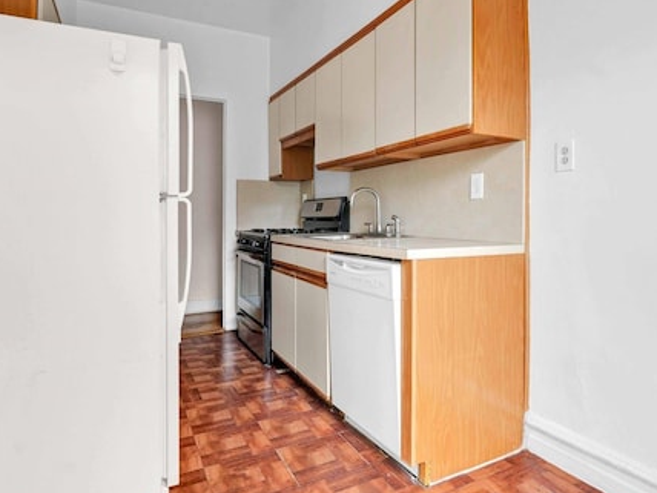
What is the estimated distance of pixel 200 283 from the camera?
495 centimetres

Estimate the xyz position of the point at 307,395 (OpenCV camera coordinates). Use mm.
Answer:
(-108, 837, 2601)

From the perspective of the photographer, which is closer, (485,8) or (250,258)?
(485,8)

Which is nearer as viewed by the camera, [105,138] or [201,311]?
[105,138]

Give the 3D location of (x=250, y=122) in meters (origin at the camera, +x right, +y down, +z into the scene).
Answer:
(-0.71, -1.17, 4.19)

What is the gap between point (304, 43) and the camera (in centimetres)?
353

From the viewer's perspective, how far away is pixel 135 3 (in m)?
3.66

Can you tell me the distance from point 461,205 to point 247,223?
94.0 inches

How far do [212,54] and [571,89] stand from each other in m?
3.30

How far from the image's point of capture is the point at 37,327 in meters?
1.46

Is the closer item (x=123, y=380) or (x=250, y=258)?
(x=123, y=380)

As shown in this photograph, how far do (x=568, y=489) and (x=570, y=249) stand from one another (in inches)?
34.7

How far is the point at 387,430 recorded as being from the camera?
180 centimetres

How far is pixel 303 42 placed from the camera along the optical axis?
11.7 ft

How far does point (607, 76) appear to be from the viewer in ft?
4.99

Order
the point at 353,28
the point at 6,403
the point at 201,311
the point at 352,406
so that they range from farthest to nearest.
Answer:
1. the point at 201,311
2. the point at 353,28
3. the point at 352,406
4. the point at 6,403

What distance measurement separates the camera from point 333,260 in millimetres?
2127

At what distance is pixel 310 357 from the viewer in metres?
2.47

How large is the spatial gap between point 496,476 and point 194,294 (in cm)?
380

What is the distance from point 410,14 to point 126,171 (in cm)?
147

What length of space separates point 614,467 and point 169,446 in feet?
5.16

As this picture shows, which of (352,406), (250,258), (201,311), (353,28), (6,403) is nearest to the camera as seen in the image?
(6,403)

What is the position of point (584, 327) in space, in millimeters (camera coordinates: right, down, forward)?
(981, 310, 1670)
